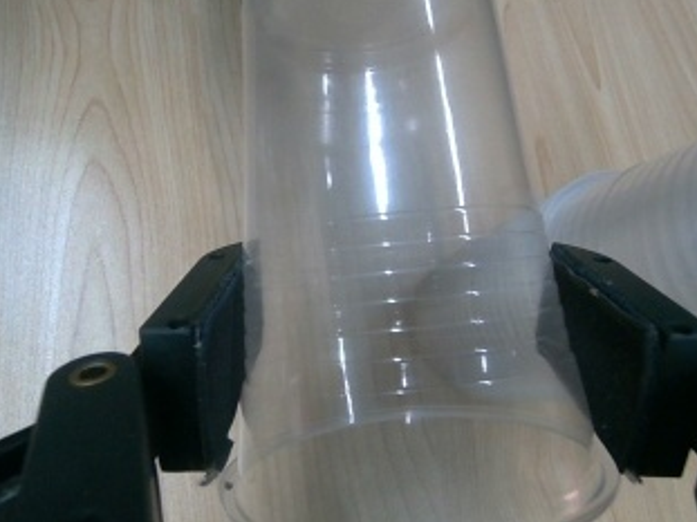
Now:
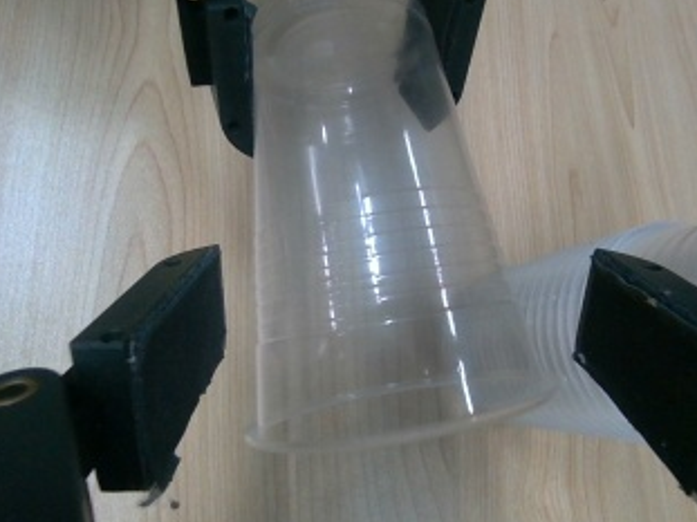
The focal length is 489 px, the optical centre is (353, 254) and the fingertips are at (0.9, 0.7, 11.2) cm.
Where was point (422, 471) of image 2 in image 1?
[407, 457]
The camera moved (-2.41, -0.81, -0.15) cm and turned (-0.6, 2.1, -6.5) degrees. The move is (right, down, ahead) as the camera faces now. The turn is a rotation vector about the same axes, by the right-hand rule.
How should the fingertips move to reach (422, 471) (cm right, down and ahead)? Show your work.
Match in image 1: (407, 457)
Lens distortion: small
With the camera's turn undone = (407, 457) rotated by (0.6, -2.1, 6.5) degrees = (366, 454)
Parallax in x = 366 - 422 = -56 px
Pixels from centre = 366 - 353 = 13 px
Depth = (focal length * move right - pixels from centre * move ahead) / parallax = (489 * (-2.41) - 13 * (-0.15)) / (-56) = (-1178.49 - (-1.95)) / (-56) = -1176.54 / (-56) = 21.0 cm
Right of the camera = (x - centre x) * depth / focal length = (422 - 353) * 21.0 / 489 = 3.0 cm
Down from the camera = (y - centre y) * depth / focal length = (471 - 254) * 21.0 / 489 = 9.3 cm
From the fingertips = (right, down, depth) - fingertips = (3.0, 9.3, 21.0) - (0.9, 0.7, 11.2) = (2.1, 8.6, 9.8) cm
Between the fingers? no
